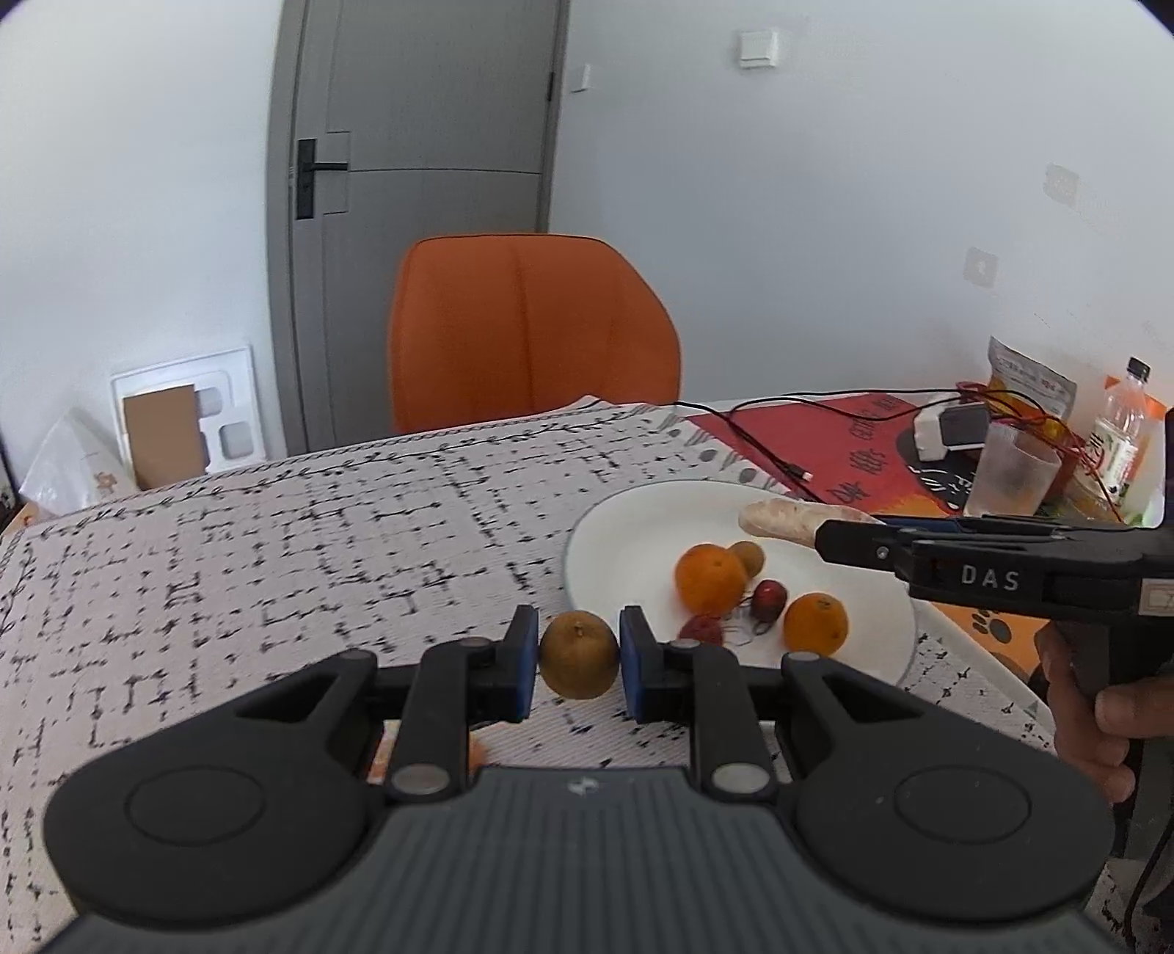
**Question:** Would shifting the small dark red fruit seen at (768, 601) to the right, in the camera's view, reduce its clearance from the round brownish-green fruit seen at (577, 650)?
**Answer:** no

**Question:** Is the small dark red fruit seen at (768, 601) closer to the image's right edge than to its left edge?
**Answer:** yes

